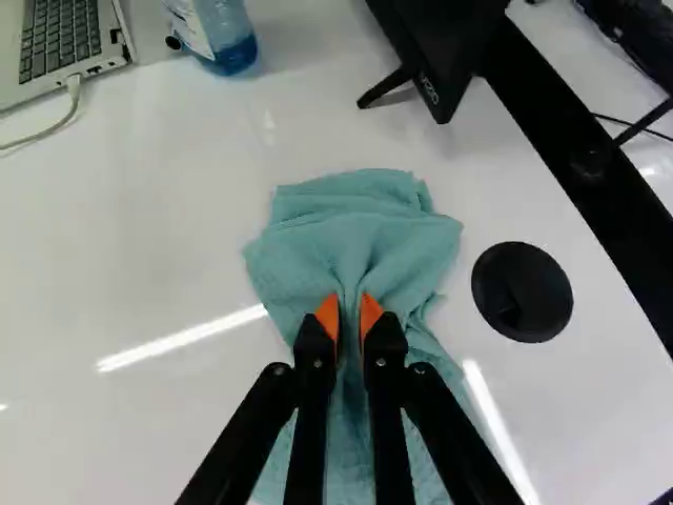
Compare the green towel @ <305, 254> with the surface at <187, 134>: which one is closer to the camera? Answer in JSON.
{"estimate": "green towel @ <305, 254>"}
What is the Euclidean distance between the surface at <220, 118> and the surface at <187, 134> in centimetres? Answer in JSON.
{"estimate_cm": 3.8}
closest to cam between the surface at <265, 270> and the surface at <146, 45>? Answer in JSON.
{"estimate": "surface at <265, 270>"}
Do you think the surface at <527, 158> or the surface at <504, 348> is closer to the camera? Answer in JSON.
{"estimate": "surface at <504, 348>"}
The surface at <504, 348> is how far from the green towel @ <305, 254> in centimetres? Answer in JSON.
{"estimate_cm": 18.1}
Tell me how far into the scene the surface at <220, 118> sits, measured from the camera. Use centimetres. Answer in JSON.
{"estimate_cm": 26.8}
